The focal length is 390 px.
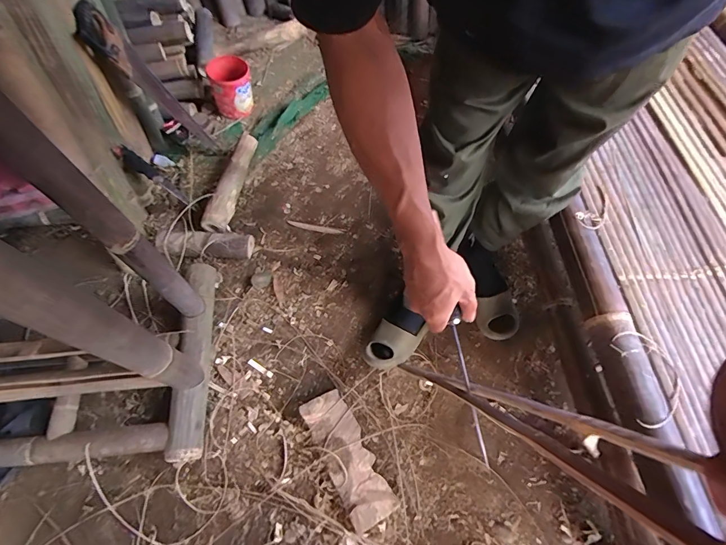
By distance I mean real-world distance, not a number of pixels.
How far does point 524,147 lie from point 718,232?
46.3 centimetres

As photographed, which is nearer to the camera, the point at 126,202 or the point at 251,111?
the point at 126,202

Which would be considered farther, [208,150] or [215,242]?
[208,150]

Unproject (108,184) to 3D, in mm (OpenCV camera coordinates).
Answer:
(-653, -224, 991)

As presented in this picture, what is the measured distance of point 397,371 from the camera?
979mm

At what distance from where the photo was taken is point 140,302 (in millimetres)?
1052

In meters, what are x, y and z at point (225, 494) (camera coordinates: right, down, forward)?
(-0.309, 0.500, 0.870)

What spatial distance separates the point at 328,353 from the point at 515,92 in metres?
0.716

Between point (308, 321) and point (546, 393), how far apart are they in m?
0.633

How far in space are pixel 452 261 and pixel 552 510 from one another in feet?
2.409

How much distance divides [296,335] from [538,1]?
0.845 m

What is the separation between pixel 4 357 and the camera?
644 millimetres

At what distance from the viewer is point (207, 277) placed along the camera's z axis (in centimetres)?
102.9

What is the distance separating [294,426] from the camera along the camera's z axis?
93.3 cm

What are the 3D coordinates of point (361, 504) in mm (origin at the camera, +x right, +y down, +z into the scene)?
(-4, 490, 816)

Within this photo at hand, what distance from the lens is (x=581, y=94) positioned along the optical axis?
1.803ft

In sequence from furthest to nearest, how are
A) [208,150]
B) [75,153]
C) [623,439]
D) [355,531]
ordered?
1. [208,150]
2. [75,153]
3. [355,531]
4. [623,439]

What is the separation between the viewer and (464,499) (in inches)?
33.41

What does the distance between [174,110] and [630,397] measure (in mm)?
1422

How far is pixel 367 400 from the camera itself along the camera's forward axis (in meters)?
0.949

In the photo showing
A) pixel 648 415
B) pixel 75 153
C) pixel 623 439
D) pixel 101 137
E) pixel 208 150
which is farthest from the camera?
pixel 208 150

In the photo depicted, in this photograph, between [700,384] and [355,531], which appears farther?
[355,531]

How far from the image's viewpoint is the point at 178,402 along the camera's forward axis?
0.875 meters
